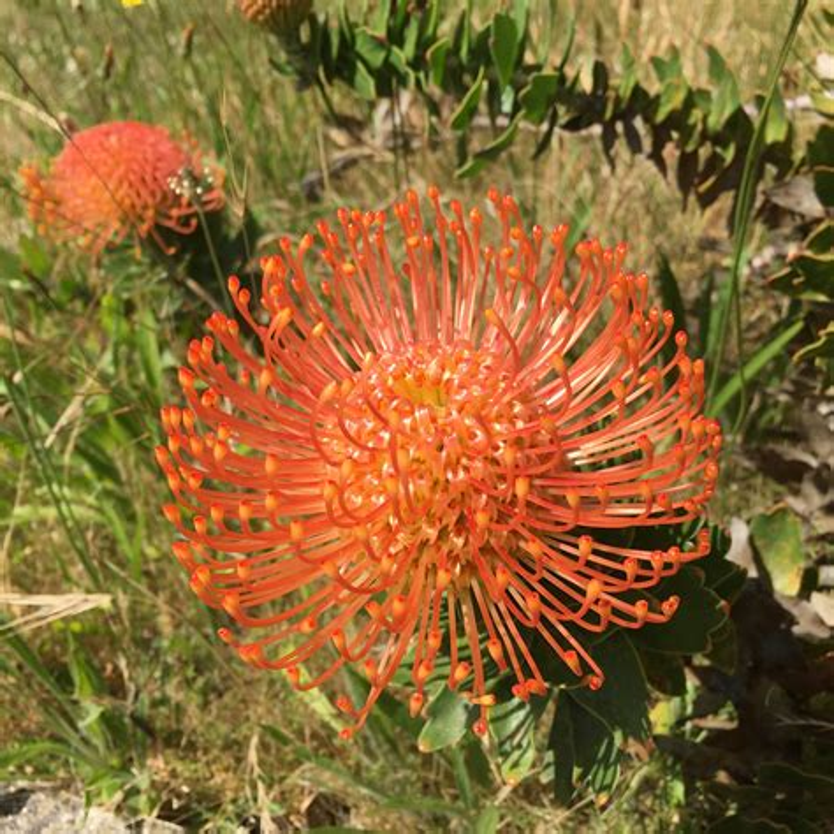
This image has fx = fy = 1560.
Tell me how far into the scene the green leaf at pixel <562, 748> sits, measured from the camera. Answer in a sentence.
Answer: The green leaf at pixel <562, 748> sits about 353 millimetres away.
